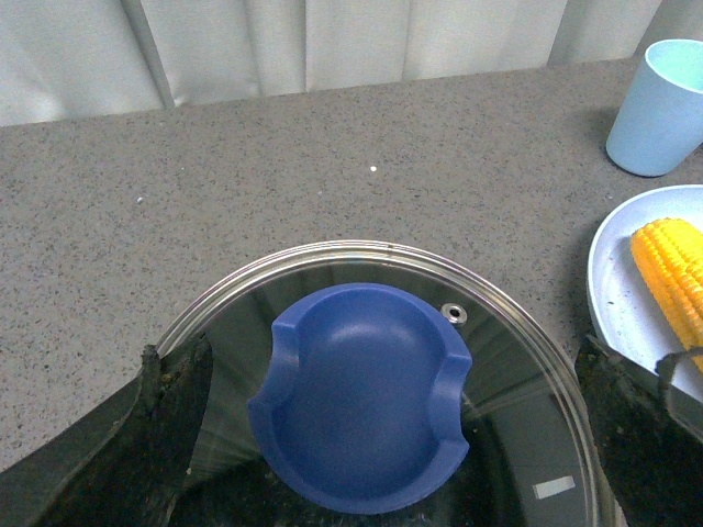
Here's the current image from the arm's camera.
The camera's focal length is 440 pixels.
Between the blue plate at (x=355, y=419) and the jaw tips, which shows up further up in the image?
The jaw tips.
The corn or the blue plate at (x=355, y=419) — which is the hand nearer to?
The blue plate.
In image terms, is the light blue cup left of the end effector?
No.
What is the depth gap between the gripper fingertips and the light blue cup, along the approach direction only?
25.9 centimeters.
